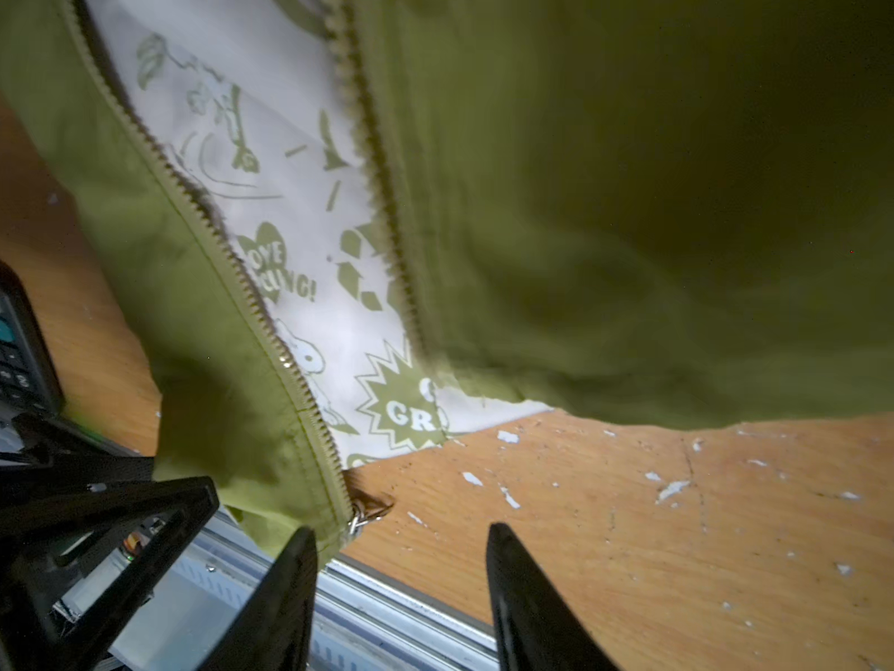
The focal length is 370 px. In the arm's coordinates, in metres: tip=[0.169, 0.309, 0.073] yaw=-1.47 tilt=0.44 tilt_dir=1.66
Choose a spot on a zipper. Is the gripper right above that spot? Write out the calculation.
Zipper: pixel (362, 506)
Where the gripper would land: (451, 420)
Gap right in the image: about -0.047 m
Gap up in the image: about -0.078 m
Image right, in the arm's axes = (cos(yaw), sin(yaw)) = (cos(-1.47), sin(-1.47)) = (0.101, -0.995)
Image up, in the arm's axes = (-sin(yaw), cos(yaw)) = (0.995, 0.101)
Move = gap right * image right + gap up * image up = -0.047 * (0.101, -0.995) + (-0.078) * (0.995, 0.101) = (-0.082, 0.039) m
New position = tip + move = (0.169, 0.309) + (-0.082, 0.039) = (0.087, 0.348) m
Distance to move = sqrt((-0.082)^2 + 0.039^2) = 0.091 m
Lined up (within 0.02 m)? 0.091 >= 0.02, so no
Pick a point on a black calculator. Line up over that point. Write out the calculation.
Black calculator: pixel (8, 373)
Where the gripper would land: (451, 420)
Gap right in the image: about -0.348 m
Gap up in the image: about -0.070 m (as if seen from straight overhead; perspective puts the point's pixel above the landing spot)
Image right, in the arm's axes = (cos(yaw), sin(yaw)) = (cos(-1.47), sin(-1.47)) = (0.101, -0.995)
Image up, in the arm's axes = (-sin(yaw), cos(yaw)) = (0.995, 0.101)
Move = gap right * image right + gap up * image up = -0.348 * (0.101, -0.995) + (-0.070) * (0.995, 0.101) = (-0.105, 0.339) m
New position = tip + move = (0.169, 0.309) + (-0.105, 0.339) = (0.064, 0.648) m
Distance to move = sqrt((-0.105)^2 + 0.339^2) = 0.355 m
Lined up already (within 0.02 m)? 0.355 >= 0.02, so no
